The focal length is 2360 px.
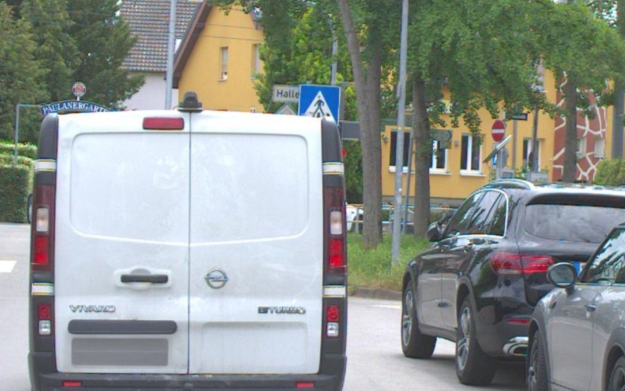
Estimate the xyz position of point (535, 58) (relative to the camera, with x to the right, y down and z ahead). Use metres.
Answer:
(3.89, -2.38, 41.41)

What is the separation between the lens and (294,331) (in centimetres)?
1309

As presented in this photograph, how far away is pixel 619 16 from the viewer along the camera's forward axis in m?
51.5

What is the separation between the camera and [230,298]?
1304 centimetres

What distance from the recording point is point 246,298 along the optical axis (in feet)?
42.8

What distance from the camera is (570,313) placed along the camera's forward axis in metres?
15.6

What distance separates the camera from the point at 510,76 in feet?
164

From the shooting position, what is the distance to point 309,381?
42.8 feet

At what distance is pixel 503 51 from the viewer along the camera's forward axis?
41926 mm

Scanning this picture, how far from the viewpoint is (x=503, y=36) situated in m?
41.6
